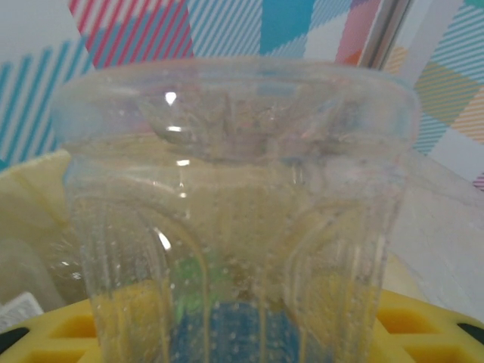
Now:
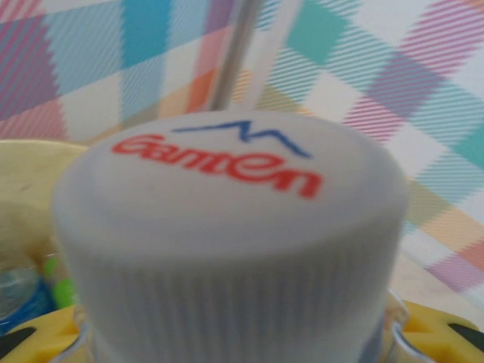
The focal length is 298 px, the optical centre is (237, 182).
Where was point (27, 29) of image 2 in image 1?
[171, 15]
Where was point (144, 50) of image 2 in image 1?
[285, 31]
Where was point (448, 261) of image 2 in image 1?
out of view
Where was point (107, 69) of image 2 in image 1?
[245, 56]
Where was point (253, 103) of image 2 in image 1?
[408, 89]
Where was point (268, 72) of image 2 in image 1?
[434, 45]
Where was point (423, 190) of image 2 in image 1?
out of view
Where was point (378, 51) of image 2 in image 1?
out of view
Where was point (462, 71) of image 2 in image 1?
out of view
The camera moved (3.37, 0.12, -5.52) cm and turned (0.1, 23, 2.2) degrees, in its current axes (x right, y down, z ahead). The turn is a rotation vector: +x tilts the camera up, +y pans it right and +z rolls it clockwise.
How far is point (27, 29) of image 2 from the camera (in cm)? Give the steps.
Same point in image 1: (171, 15)
Lens distortion: small
Without the rotation = (171, 15) rotated by (-0.1, -23, -2.2) degrees = (16, -13)
Parallax in y = -13 - 29 = -42 px
Pixels from centre = -13 - 182 = -195 px
Depth = (focal length · move down - pixels from centre · move ahead) / parallax = (298 · 0.12 - (-195) · (-5.52)) / (-42) = (35.76 - 1076.4) / (-42) = -1040.64 / (-42) = 24.8 cm
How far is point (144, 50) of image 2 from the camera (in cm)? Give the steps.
Same point in image 1: (285, 31)
Lens distortion: small
Without the rotation = (285, 31) rotated by (-0.1, -23, -2.2) degrees = (158, 29)
Parallax in y = 29 - 50 = -21 px
Pixels from centre = 29 - 182 = -153 px
Depth = (focal length · move down - pixels from centre · move ahead) / parallax = (298 · 0.12 - (-153) · (-5.52)) / (-21) = (35.76 - 844.56) / (-21) = -808.8 / (-21) = 38.5 cm
